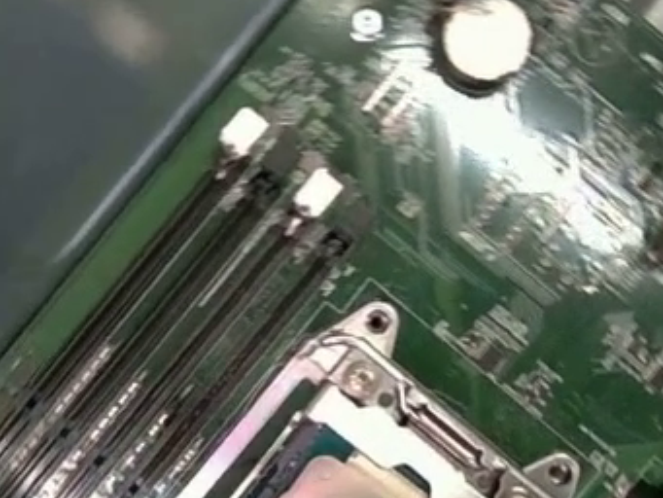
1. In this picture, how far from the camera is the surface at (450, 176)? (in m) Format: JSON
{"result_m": 0.185}
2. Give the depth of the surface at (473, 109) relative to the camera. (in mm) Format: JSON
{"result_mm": 186}
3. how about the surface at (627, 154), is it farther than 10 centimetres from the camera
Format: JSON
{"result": true}
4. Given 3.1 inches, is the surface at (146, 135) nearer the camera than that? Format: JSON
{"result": false}
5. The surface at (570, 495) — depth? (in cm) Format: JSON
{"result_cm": 18.0}
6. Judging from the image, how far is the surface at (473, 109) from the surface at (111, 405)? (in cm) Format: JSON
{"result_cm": 10.9}
